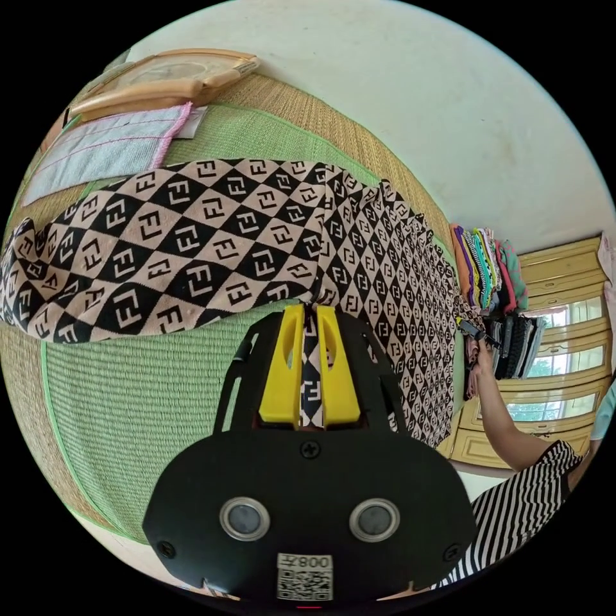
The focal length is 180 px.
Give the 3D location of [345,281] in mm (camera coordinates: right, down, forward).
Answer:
(45, -42, 240)

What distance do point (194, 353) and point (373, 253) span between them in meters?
0.298

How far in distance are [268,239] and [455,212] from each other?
3.587 feet

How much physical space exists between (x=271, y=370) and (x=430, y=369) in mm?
448

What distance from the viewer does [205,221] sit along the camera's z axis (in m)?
0.150

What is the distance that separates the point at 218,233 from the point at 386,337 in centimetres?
28.2

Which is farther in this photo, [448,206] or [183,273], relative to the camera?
[448,206]

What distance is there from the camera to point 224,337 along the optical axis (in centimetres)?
16.3

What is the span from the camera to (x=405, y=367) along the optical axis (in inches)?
12.37

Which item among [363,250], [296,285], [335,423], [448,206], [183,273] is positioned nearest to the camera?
[335,423]

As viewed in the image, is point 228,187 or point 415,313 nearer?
point 228,187

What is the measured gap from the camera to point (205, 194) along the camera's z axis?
0.146 meters

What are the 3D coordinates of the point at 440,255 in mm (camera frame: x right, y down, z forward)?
(435, -193, 502)

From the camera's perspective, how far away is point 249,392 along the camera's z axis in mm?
69

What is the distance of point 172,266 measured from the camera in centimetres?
13.1

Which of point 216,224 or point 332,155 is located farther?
point 332,155

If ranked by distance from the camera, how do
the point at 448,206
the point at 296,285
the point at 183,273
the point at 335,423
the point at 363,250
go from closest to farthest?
the point at 335,423
the point at 183,273
the point at 296,285
the point at 363,250
the point at 448,206

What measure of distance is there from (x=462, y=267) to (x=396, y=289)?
70.9cm

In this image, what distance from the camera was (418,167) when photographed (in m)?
0.521

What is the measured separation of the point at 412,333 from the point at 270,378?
343 millimetres

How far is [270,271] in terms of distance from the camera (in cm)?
18.1

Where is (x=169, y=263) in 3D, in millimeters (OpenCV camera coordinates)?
(-130, -45, 129)

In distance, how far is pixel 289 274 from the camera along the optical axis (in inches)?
7.42
